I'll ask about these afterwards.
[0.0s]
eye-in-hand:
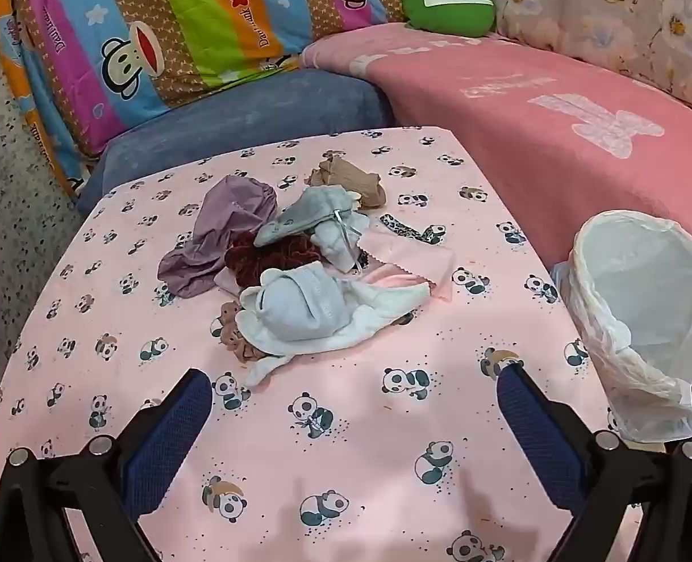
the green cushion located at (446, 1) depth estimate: 91 cm
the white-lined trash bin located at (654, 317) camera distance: 35 cm
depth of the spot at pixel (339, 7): 90 cm
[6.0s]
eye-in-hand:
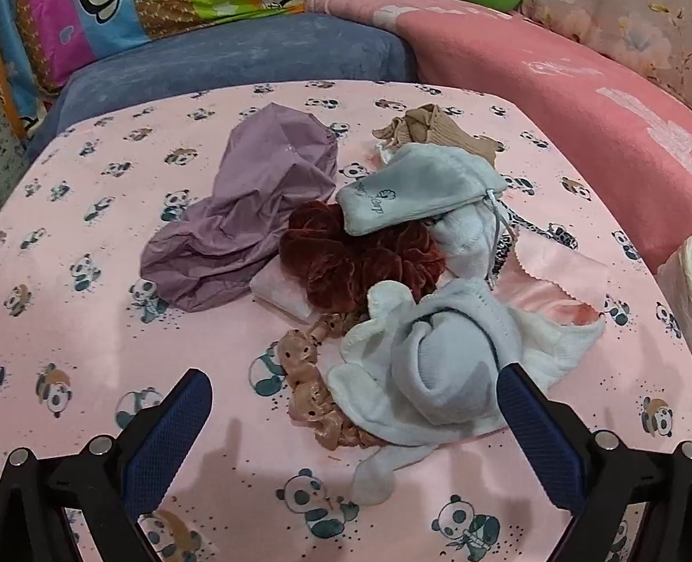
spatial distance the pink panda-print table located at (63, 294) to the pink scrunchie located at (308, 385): 19 cm
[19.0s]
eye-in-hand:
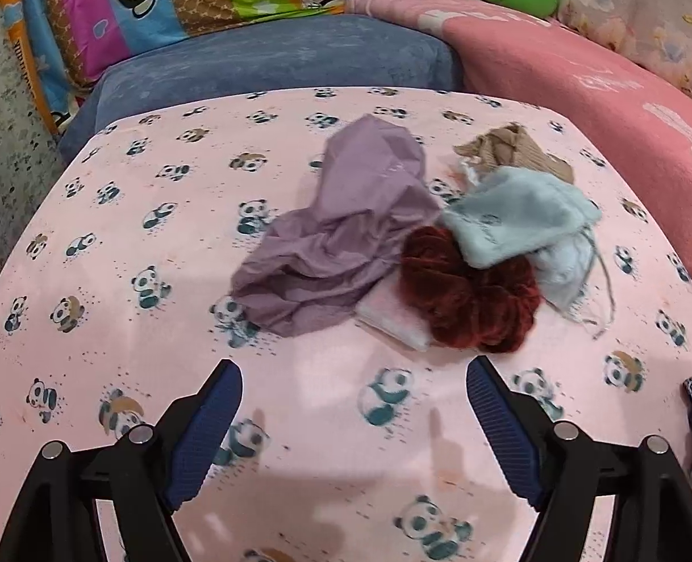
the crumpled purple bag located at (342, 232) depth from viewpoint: 18 cm
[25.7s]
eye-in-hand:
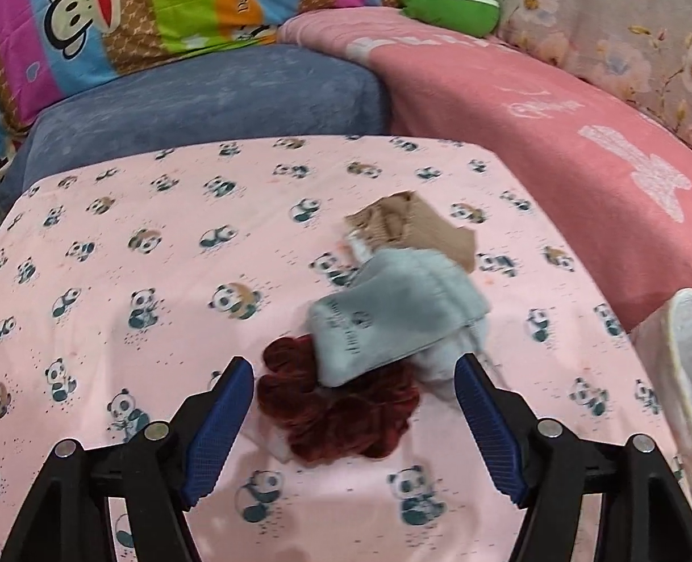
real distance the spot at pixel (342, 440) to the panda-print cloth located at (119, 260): 24 cm
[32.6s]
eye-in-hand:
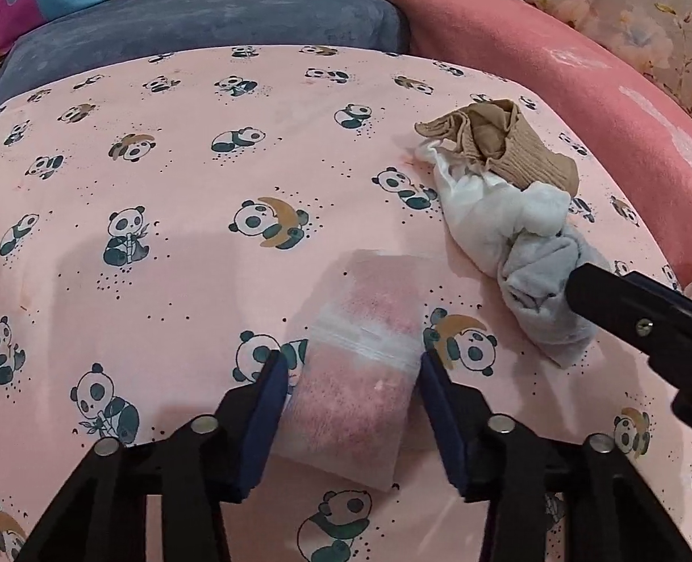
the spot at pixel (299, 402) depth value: 11 cm
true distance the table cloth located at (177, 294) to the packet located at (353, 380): 8 cm
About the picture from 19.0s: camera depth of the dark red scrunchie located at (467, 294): 16 cm
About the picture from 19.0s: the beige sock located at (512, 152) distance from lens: 23 cm
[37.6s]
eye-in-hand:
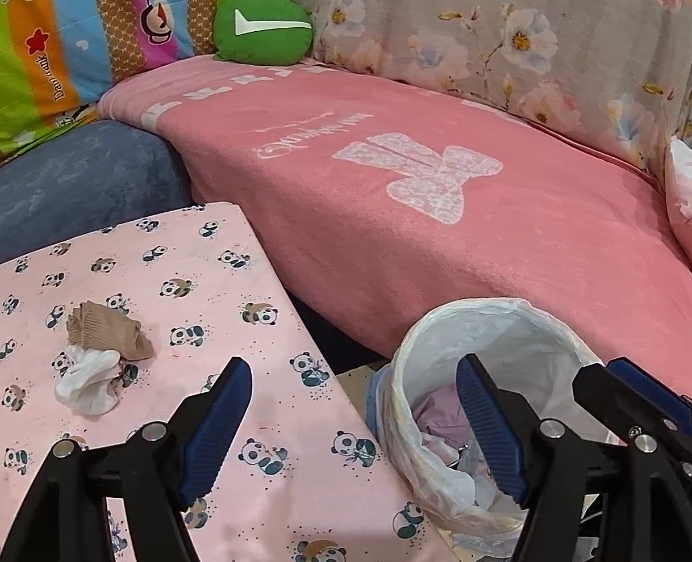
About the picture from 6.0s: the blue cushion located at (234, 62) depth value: 48 cm
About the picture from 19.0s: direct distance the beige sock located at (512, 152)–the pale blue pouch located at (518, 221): 8 cm
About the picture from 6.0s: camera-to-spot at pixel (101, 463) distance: 6 cm
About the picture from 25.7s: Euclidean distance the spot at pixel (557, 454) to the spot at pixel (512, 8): 129 cm
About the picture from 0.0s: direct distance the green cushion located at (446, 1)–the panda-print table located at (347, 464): 136 cm
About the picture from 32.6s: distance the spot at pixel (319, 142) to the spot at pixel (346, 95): 7 cm
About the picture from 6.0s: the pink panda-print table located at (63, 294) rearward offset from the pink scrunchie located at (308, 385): 4 cm
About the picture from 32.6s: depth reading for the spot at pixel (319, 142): 20 cm
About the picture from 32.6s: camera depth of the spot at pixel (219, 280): 14 cm
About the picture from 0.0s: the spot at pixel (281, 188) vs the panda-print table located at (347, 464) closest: the panda-print table located at (347, 464)
